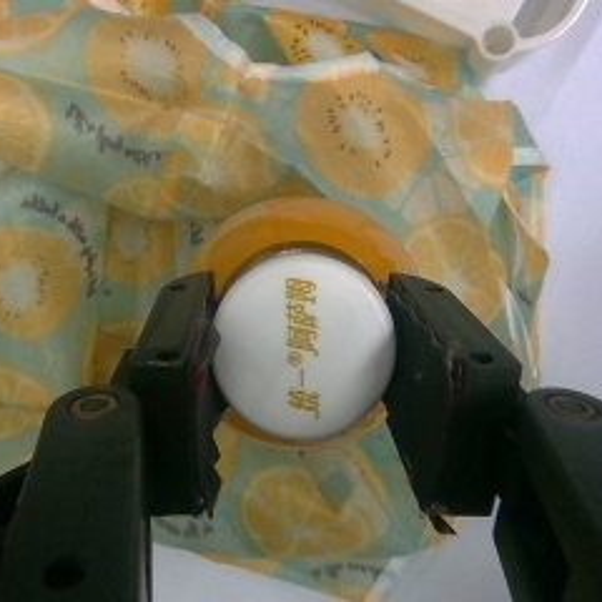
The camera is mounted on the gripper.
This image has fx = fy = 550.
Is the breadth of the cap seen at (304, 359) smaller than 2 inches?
yes
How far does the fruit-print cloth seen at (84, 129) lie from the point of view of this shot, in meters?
0.189 meters
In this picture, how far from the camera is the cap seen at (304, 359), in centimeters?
9.3 centimeters
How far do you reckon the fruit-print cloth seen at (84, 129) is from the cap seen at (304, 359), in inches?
5.4 inches
